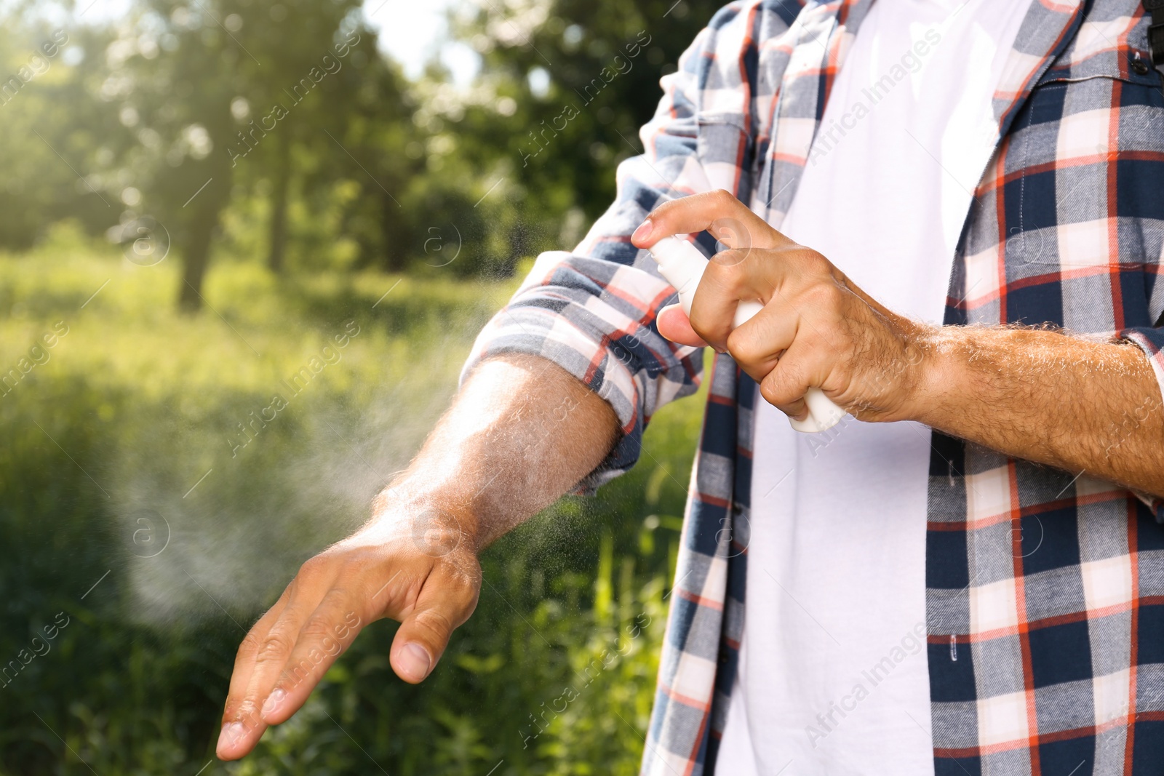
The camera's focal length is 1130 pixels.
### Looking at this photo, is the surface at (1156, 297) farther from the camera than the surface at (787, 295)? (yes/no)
yes

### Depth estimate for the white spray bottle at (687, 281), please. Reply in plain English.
Close to 63.2 centimetres.

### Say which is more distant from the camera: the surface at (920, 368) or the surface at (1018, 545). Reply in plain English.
That would be the surface at (1018, 545).

